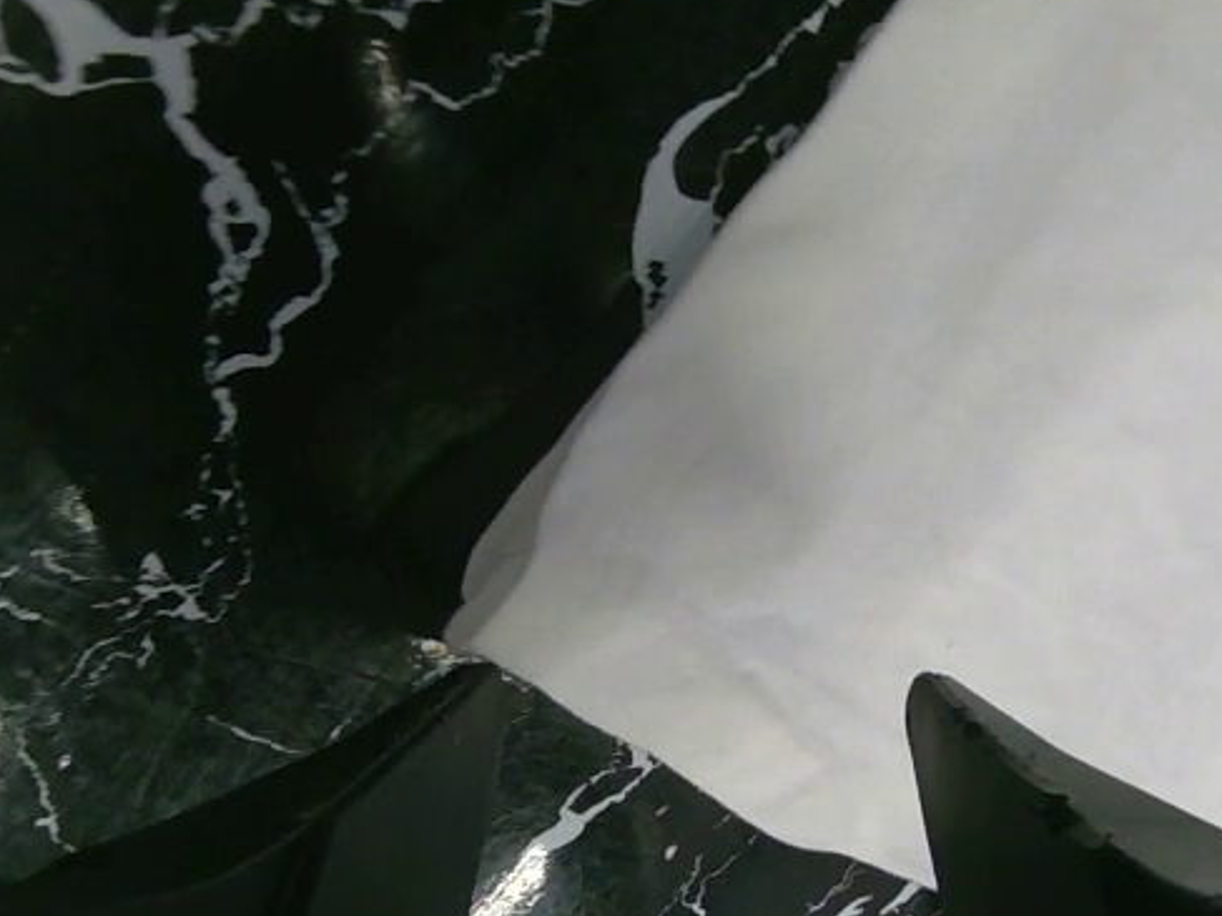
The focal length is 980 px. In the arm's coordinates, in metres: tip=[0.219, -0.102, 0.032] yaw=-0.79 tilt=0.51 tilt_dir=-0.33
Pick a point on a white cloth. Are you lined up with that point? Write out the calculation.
White cloth: at (1077, 390)
Where the gripper would land: (640, 609)
Gap right in the image: about 0.091 m
Gap up in the image: about 0.022 m
Image right, in the arm's axes = (cos(yaw), sin(yaw)) = (cos(-0.79), sin(-0.79)) = (0.704, -0.710)
Image up, in the arm's axes = (-sin(yaw), cos(yaw)) = (0.710, 0.704)
Move = gap right * image right + gap up * image up = 0.091 * (0.704, -0.710) + 0.022 * (0.710, 0.704) = (0.080, -0.049) m
Target = tip + move = (0.219, -0.102) + (0.080, -0.049) = (0.299, -0.151) m
Distance to move = sqrt(0.080^2 + (-0.049)^2) = 0.094 m
Lined up (within 0.02 m)? 0.094 >= 0.02, so no
